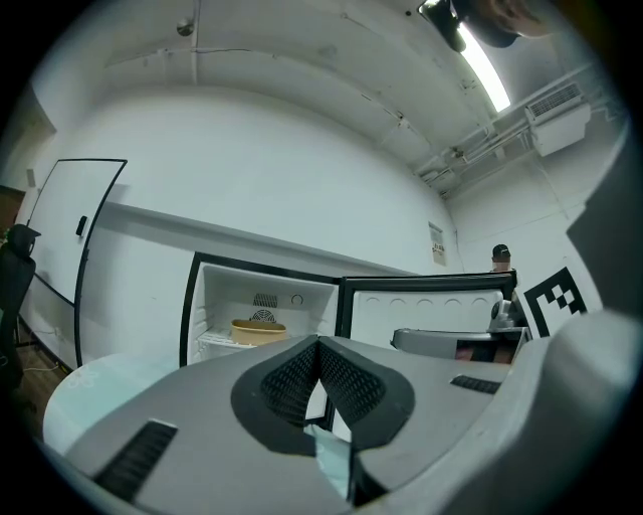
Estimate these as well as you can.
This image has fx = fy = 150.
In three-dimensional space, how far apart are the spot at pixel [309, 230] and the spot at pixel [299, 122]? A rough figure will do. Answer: approx. 118 cm
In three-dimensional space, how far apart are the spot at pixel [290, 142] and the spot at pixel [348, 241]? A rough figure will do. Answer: approx. 97 cm
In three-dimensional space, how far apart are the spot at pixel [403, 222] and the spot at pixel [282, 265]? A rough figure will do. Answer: approx. 127 cm
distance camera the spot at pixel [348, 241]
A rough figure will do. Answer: approx. 110 cm
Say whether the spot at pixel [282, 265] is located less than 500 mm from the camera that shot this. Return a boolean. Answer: false
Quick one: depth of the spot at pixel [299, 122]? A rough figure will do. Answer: approx. 119 cm
